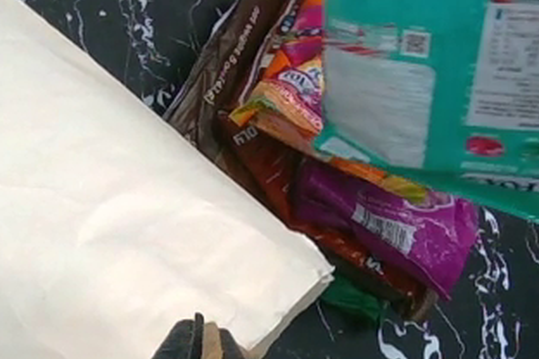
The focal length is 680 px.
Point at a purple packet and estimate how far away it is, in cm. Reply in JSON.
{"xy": [425, 239], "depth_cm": 46.7}
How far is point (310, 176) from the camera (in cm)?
45.6
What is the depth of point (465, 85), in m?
0.302
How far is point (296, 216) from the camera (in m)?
0.502
